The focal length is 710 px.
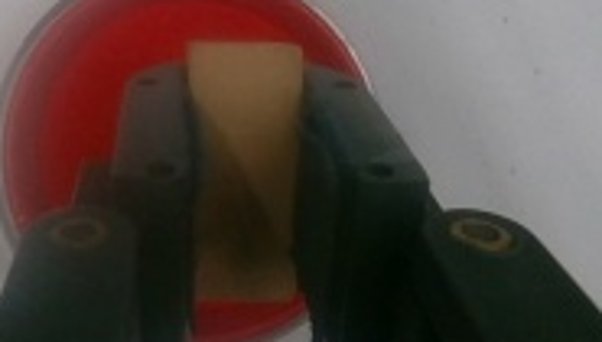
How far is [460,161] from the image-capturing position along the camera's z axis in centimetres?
17.5

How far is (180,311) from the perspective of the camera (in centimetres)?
7.9

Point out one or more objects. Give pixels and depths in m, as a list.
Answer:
- red dish (79, 70): 0.135 m
- small tan block (242, 112): 0.098 m

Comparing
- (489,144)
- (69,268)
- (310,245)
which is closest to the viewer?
(69,268)

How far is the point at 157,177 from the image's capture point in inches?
3.02

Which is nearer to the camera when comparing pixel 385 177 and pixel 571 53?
pixel 385 177

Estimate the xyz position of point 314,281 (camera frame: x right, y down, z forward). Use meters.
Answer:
(0.001, 0.013, 0.090)

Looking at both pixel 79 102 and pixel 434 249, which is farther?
pixel 79 102

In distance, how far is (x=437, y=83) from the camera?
174mm

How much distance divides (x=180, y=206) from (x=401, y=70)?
105 mm

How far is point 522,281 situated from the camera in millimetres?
71

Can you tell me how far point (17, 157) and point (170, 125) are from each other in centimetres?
5.8

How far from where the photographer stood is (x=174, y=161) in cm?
7.8

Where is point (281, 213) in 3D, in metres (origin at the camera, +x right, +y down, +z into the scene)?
(-0.003, 0.006, 0.101)

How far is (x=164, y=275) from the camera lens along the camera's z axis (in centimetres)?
7.7

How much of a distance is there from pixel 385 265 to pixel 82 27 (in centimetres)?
8.4

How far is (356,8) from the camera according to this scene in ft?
0.549

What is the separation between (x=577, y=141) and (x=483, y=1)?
0.135 feet
